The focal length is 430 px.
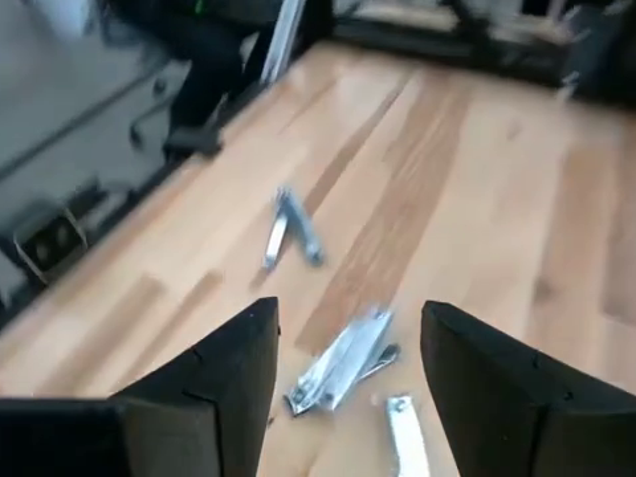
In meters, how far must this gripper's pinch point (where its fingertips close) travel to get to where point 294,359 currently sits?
0.181

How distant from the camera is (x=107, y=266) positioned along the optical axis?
33.4 centimetres

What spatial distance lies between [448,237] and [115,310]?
259 mm

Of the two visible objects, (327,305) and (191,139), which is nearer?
(327,305)

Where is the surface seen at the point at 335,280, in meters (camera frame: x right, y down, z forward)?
(0.013, 0.031, 0.321)

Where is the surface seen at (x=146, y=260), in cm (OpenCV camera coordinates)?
(-13.6, 1.7, 33.8)

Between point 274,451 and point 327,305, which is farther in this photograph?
point 327,305

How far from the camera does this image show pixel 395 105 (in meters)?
0.481

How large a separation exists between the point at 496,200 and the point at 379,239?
11.3cm

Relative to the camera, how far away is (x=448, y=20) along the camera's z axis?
56.6 centimetres

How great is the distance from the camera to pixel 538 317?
0.974 feet

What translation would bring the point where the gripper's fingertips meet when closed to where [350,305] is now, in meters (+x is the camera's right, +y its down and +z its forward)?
(0.015, 0.028, 0.197)

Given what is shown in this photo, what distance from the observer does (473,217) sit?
36.2cm

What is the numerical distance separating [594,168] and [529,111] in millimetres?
100

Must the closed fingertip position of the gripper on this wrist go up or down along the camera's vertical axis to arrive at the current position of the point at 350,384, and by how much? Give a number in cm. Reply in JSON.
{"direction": "down", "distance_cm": 6.7}

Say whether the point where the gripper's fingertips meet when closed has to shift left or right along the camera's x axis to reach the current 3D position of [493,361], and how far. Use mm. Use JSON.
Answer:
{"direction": "right", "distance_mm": 21}

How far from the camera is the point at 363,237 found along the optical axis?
34.9 centimetres

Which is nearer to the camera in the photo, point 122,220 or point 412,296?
point 412,296

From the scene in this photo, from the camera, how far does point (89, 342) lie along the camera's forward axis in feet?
0.951

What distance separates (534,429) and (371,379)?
0.714 ft

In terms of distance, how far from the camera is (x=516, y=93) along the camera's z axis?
491mm

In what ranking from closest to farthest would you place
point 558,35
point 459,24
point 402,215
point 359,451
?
point 359,451, point 402,215, point 459,24, point 558,35

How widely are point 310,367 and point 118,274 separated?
0.168 metres

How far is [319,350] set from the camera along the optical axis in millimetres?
283

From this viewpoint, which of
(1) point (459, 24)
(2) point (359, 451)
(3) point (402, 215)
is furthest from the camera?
(1) point (459, 24)

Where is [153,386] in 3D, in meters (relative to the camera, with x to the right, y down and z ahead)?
(-0.024, 0.021, 0.061)

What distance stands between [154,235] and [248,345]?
306 mm
